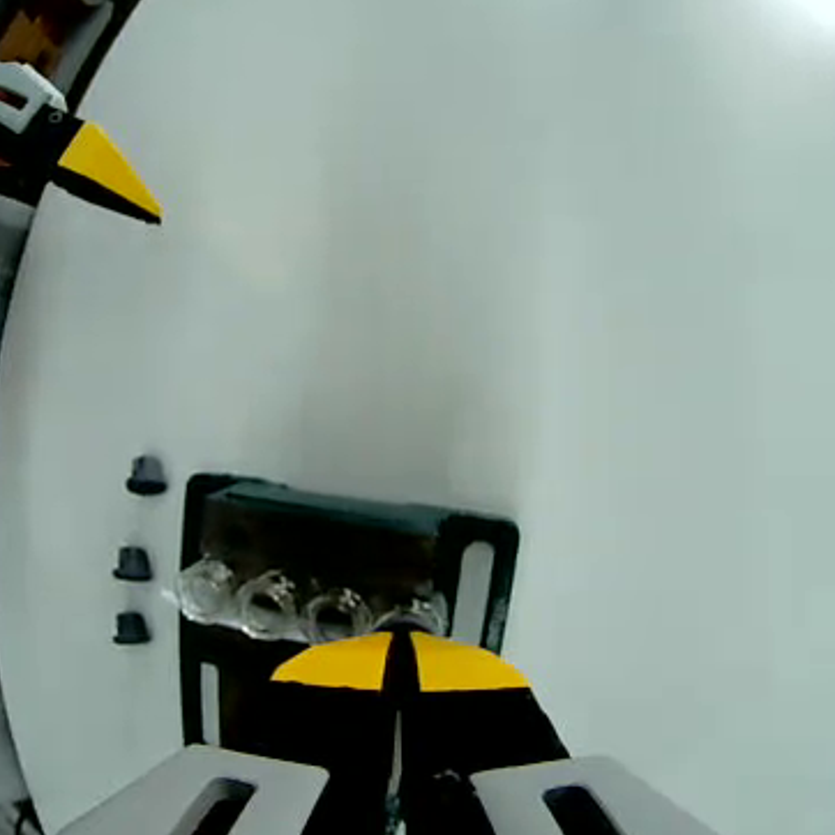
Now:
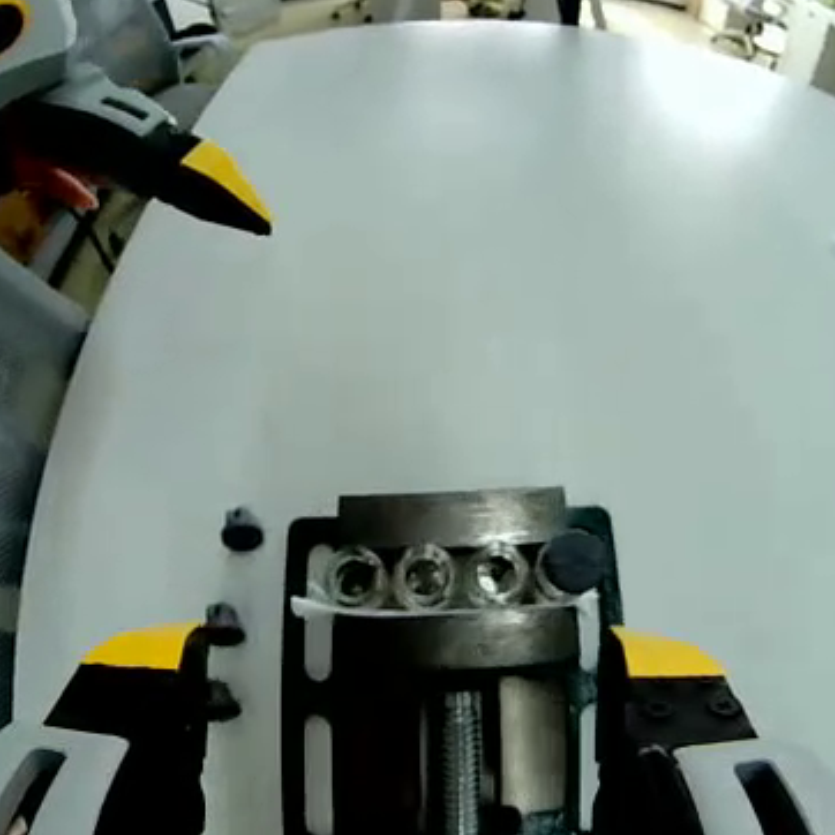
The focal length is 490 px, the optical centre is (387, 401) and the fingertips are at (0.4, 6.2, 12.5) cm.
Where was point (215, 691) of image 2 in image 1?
[127, 622]
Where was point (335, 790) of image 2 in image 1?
[218, 723]
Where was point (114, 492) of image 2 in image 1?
[49, 418]
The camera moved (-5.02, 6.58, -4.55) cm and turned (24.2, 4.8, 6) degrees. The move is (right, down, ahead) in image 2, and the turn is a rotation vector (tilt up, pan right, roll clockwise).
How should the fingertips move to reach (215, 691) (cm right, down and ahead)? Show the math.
Match in image 1: (127, 622)
Lens distortion: too large to triangulate
Depth ≈ 16.4 cm
Right of the camera ≈ -7.0 cm
Down from the camera ≈ 11.7 cm
From the fingertips = (right, down, depth) - fingertips = (-7.0, 11.7, 16.4) - (0.4, 6.2, 12.5) = (-7.4, 5.5, 3.9) cm
Between the fingers? no
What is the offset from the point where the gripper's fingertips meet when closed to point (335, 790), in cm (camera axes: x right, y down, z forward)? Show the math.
Match in image 1: (218, 723)
Lens distortion: too large to triangulate
Depth ≈ 14.0 cm
Right of the camera ≈ -2.0 cm
Down from the camera ≈ 14.5 cm
From the fingertips = (right, down, depth) - fingertips = (-2.0, 14.5, 14.0) - (0.4, 6.2, 12.5) = (-2.4, 8.3, 1.5) cm
Between the fingers? no
